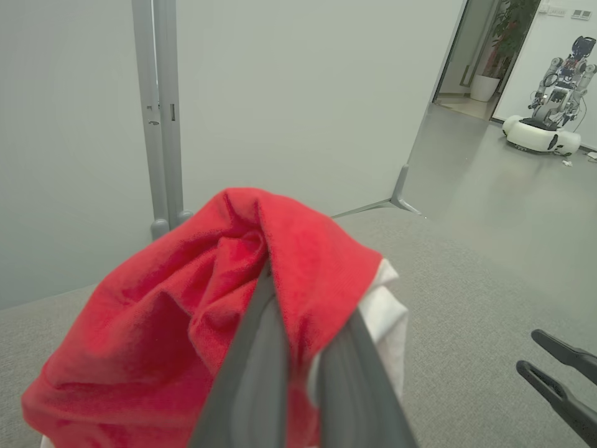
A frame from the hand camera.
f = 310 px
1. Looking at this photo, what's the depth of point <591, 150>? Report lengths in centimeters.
Maybe 246.2 centimeters.
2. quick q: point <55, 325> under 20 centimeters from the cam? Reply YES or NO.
NO
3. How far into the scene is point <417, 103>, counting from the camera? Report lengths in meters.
That's 1.006 meters.
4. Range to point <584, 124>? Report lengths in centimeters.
About 242.3 centimeters from the camera.
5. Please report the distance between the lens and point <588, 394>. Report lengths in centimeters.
Approximately 33.2 centimeters.
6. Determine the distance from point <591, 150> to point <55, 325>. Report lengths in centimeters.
Somewhere around 353.1 centimeters.
